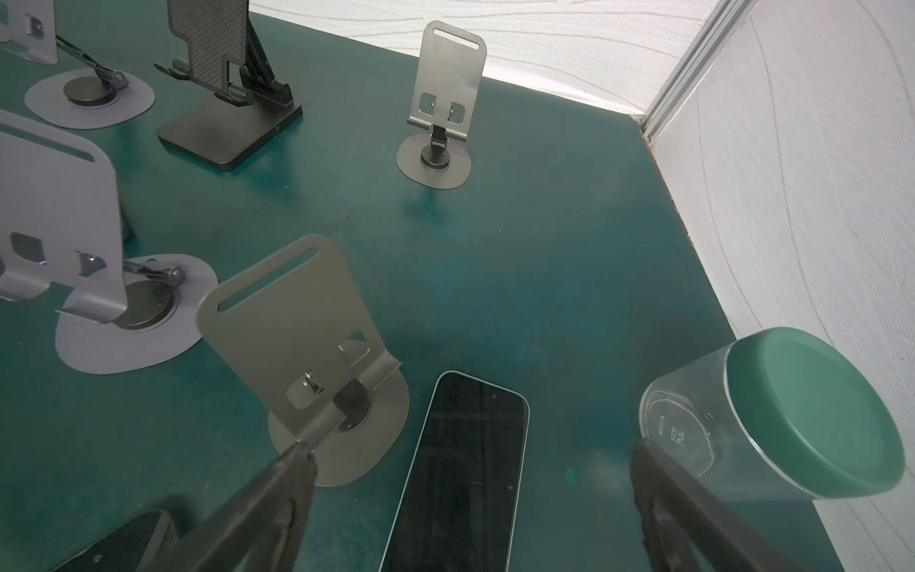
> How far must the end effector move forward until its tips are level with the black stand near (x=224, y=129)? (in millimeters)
About 275 millimeters, forward only.
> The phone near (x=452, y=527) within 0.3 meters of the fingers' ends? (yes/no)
Yes
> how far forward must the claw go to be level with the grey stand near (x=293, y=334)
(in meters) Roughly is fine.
0.06 meters in the pointing direction.
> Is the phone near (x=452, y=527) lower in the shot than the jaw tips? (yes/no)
Yes.
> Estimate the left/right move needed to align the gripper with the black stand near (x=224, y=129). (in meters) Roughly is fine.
0.23 meters to the left.
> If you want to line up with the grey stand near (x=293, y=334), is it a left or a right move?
Hmm, left.
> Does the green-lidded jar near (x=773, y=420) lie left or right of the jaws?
My answer: right.
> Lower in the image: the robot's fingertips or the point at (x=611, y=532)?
In the image, the point at (x=611, y=532) appears lower than the robot's fingertips.
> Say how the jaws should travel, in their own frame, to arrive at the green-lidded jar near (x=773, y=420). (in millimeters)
The gripper should go 157 millimeters to the right, 49 millimeters down and 53 millimeters forward.
